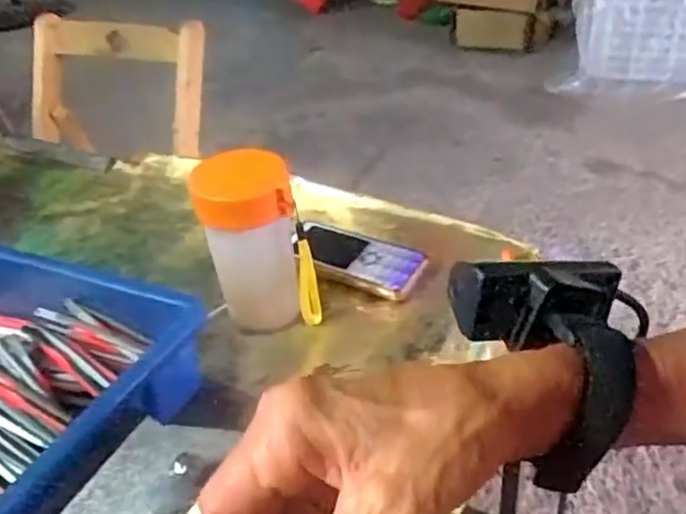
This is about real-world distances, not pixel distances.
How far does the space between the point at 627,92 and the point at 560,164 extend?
0.42 m

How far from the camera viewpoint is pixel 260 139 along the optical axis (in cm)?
213.5

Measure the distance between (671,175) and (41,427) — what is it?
1.56 m

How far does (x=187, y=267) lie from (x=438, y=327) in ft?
0.80

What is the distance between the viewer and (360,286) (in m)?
0.58

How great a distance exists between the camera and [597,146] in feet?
5.71

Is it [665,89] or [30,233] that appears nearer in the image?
[30,233]

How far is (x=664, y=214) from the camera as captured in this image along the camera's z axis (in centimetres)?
151.2

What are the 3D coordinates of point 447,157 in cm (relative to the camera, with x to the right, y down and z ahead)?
(26.9, -25.8, 178.8)

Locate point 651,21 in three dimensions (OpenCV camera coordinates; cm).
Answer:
(89.3, -68.4, 199.5)

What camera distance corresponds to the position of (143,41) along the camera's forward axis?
1216mm

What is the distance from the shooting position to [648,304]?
4.271ft

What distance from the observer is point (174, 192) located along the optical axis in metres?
0.74

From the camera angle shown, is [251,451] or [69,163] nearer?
[251,451]

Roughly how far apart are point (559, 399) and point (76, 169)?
67.6 centimetres

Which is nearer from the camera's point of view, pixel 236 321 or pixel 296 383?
pixel 296 383

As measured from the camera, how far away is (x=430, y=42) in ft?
8.07

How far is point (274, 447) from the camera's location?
8.45 inches

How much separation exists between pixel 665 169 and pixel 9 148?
1.43 m

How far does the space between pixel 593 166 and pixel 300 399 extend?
1.61 m

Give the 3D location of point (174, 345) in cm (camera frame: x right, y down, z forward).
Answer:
(-10.8, 5.7, 44.8)

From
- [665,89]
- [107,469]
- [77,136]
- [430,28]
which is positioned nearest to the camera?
[107,469]

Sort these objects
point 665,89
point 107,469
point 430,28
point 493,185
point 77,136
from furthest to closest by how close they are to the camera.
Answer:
point 430,28 > point 665,89 > point 493,185 > point 77,136 > point 107,469
